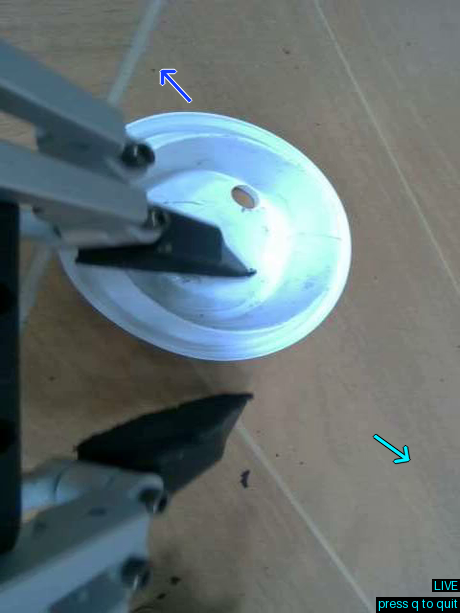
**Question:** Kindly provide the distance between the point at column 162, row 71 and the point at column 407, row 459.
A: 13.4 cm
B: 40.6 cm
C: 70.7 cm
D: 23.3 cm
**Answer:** D: 23.3 cm

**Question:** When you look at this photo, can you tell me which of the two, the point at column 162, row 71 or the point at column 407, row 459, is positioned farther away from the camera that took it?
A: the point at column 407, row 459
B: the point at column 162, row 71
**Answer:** A: the point at column 407, row 459

